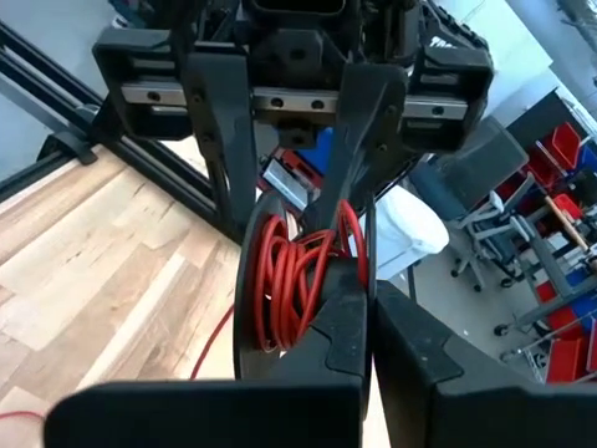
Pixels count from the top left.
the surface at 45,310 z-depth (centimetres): 43.1
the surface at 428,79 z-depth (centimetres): 19.4
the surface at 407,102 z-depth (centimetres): 19.3
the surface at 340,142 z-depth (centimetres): 16.4
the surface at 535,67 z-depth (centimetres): 434.9
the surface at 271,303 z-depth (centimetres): 11.2
